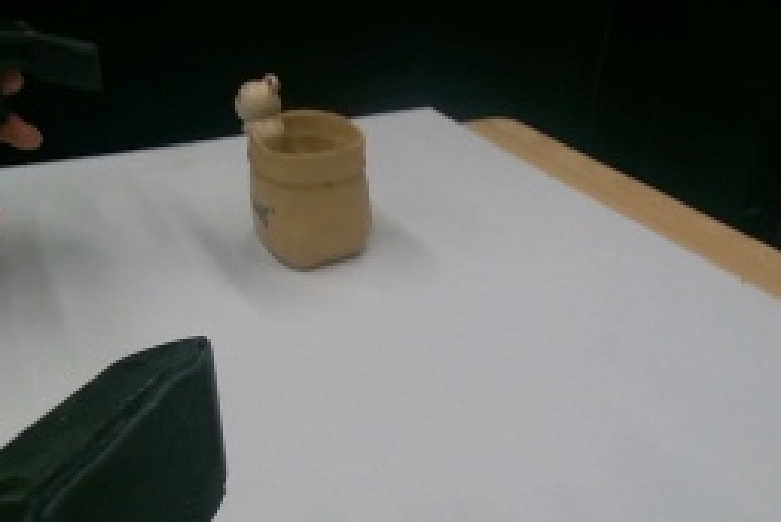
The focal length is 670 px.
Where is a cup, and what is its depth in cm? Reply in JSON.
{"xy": [312, 209], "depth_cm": 39.8}
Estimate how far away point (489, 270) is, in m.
0.436
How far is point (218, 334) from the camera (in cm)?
36.0
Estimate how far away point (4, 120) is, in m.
0.373
